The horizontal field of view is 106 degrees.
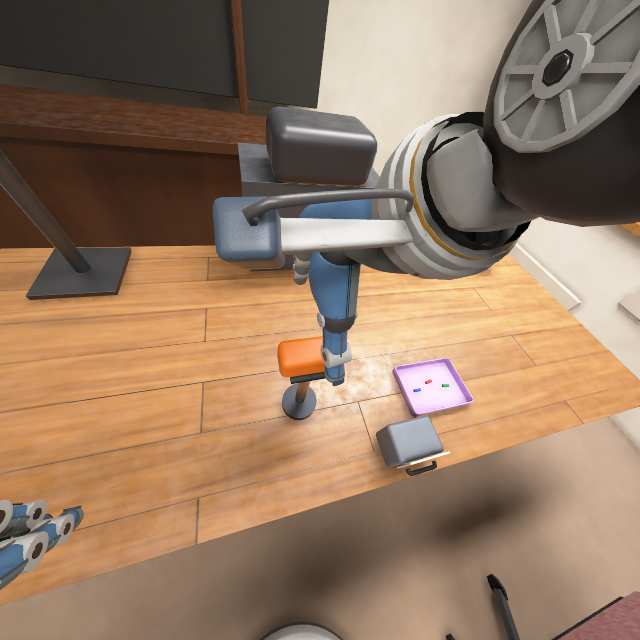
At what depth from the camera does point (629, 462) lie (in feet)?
5.083

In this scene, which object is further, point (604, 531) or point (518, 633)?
point (604, 531)

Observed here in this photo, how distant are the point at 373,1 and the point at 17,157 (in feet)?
9.133

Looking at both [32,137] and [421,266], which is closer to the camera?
[421,266]

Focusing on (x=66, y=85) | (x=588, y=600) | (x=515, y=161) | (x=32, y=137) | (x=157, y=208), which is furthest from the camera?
(x=66, y=85)

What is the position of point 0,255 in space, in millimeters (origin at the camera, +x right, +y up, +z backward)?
(-1140, 230, -854)

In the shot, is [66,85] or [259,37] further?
[66,85]

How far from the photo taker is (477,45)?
2321 millimetres

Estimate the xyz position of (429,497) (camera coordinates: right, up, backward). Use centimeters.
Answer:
(57.7, -93.6, -126.1)

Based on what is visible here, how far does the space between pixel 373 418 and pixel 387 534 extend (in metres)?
0.865

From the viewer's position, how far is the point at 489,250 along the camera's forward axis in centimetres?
13.2

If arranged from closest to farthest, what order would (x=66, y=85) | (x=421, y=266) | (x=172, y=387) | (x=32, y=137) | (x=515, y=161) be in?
(x=515, y=161)
(x=421, y=266)
(x=172, y=387)
(x=32, y=137)
(x=66, y=85)

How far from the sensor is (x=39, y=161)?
4.447ft

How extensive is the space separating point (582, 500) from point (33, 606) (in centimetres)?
259.0

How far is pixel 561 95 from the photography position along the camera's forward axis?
0.060 m

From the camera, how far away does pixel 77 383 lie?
64.6 cm

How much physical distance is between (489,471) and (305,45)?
3229mm

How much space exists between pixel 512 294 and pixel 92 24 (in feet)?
10.029

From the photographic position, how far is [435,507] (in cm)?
123.9

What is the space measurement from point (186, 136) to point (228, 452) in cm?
169.7

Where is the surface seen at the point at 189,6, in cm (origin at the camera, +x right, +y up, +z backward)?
(-86.9, 208.7, -159.3)

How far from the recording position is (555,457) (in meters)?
1.494

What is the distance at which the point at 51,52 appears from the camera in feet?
5.288
